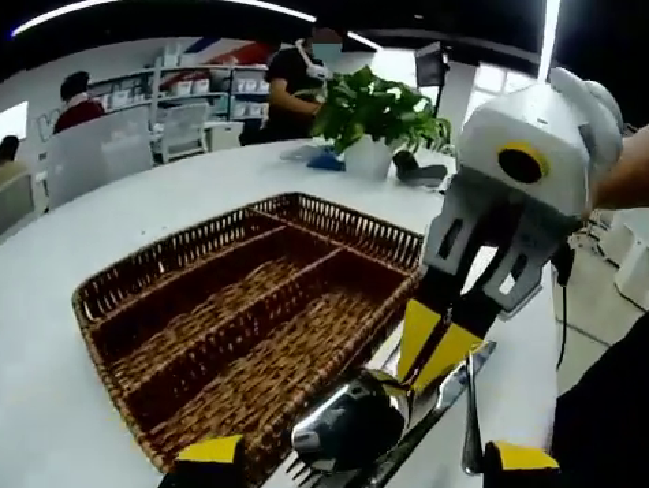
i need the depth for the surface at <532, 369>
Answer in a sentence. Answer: The depth is 26.9 centimeters.
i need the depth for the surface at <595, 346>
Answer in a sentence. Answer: The depth is 119.9 centimeters.
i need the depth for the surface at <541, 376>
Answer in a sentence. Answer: The depth is 25.6 centimeters.
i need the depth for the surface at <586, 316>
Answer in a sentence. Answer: The depth is 147.6 centimeters.
